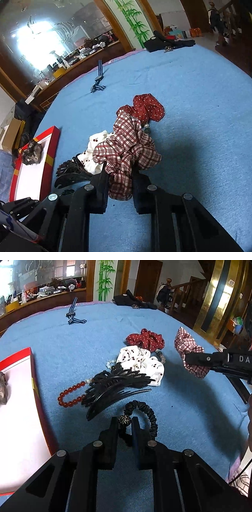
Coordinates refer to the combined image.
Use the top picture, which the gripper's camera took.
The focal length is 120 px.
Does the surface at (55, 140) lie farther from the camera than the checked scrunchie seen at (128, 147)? Yes.
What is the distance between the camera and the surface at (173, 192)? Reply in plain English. The surface at (173, 192) lies at roughly 0.133 m from the camera.
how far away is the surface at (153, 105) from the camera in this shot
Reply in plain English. The surface at (153, 105) has a depth from the camera of 0.219 m.
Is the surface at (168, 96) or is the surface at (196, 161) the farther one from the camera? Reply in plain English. Of the pair the surface at (168, 96) and the surface at (196, 161), the one farther out is the surface at (168, 96).
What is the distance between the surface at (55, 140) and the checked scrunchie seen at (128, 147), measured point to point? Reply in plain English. A string stretched from the surface at (55, 140) to the checked scrunchie seen at (128, 147) would measure 0.309 m.
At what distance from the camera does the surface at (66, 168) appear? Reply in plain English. In this image, the depth of the surface at (66, 168) is roughly 0.198 m.
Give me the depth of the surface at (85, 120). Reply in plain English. Measured from the camera, the surface at (85, 120) is 0.333 m away.
